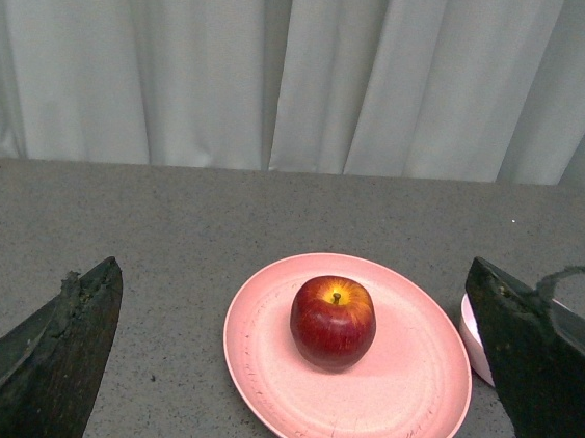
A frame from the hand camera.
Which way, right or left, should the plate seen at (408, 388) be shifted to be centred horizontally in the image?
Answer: left
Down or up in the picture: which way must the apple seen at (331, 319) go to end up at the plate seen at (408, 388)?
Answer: down
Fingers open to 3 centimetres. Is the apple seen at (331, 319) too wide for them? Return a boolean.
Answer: true
